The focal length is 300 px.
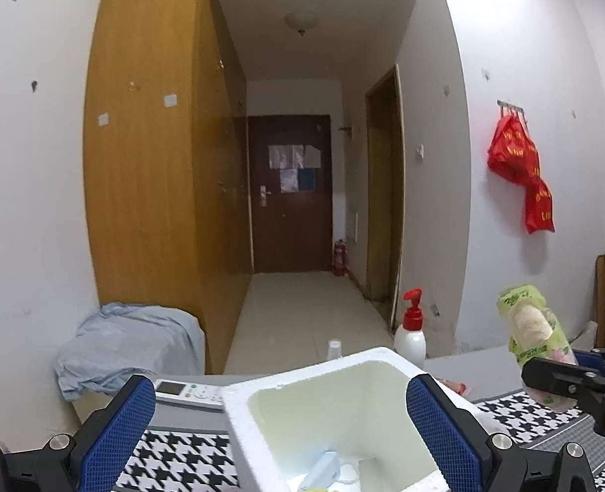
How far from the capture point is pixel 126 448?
0.068 meters

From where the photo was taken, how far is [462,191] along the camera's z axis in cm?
133.2

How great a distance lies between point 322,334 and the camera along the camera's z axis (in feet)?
7.379

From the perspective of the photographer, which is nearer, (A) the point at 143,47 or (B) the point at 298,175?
(A) the point at 143,47

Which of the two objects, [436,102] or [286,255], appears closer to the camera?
[436,102]

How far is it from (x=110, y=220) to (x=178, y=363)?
0.755m

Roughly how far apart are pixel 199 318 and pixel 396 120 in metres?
1.939

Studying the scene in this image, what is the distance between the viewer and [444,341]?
147.6 cm

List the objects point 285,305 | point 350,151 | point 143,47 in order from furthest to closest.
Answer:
point 350,151
point 285,305
point 143,47

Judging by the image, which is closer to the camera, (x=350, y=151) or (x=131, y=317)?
(x=131, y=317)

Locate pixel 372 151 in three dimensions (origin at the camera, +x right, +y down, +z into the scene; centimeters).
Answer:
(65.1, -88.6, 267.8)

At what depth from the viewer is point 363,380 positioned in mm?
281

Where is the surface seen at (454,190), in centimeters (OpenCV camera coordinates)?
(77.5, -30.5, 140.9)

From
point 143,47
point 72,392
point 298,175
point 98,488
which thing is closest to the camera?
point 98,488

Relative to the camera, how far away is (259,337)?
220.0cm

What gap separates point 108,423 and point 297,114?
3972 millimetres

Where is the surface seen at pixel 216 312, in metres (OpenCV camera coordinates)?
(-0.493, 0.376, 1.658)

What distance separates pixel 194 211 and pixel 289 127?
273.7 cm

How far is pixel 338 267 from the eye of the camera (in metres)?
3.775

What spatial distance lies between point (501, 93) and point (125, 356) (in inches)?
82.34

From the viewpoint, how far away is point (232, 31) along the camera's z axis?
217.1 cm

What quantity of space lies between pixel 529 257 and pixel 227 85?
2371mm

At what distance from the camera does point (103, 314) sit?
124.5 centimetres
